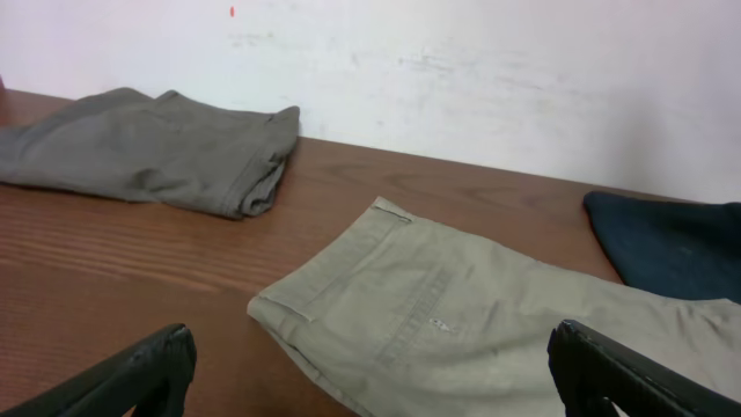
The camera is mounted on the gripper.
The straight-line distance between the gripper tips and the khaki shorts at 412,319 is 23.4cm.
